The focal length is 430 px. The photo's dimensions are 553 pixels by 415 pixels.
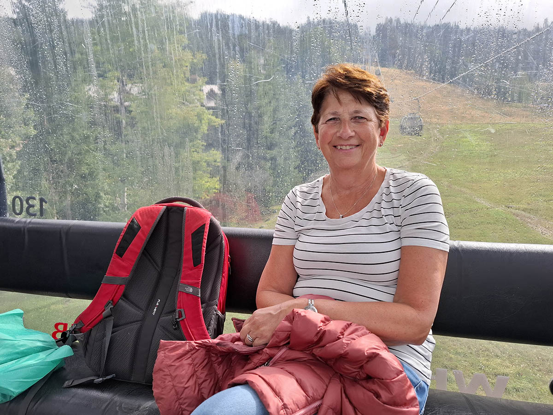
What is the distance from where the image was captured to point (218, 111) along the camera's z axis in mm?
2277

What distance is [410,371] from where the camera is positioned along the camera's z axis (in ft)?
3.94

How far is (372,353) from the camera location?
39.2 inches

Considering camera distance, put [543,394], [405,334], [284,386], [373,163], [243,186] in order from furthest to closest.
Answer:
[243,186], [543,394], [373,163], [405,334], [284,386]

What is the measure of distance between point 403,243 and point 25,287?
192 centimetres

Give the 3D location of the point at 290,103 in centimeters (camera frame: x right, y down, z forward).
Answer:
(7, -53, 219)

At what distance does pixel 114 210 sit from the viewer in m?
2.54

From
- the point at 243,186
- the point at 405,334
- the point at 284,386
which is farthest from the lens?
the point at 243,186

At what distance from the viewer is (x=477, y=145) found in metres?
1.91

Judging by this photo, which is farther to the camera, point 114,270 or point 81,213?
point 81,213

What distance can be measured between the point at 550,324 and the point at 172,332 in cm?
134

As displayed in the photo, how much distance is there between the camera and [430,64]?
1.96m

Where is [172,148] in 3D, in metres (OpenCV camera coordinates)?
(-0.57, -0.32, 2.38)

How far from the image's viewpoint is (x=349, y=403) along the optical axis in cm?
102

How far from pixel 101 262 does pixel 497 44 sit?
201 cm

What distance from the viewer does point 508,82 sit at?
185 cm

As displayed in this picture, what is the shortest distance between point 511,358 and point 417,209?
3.53 ft

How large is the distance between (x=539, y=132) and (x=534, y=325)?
82 centimetres

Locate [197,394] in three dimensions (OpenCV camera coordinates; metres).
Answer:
(-0.21, 0.51, 1.19)

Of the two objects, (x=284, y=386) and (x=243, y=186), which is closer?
(x=284, y=386)

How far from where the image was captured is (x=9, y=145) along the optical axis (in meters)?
2.60

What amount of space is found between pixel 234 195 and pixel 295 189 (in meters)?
0.77

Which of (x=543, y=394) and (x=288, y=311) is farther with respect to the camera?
(x=543, y=394)
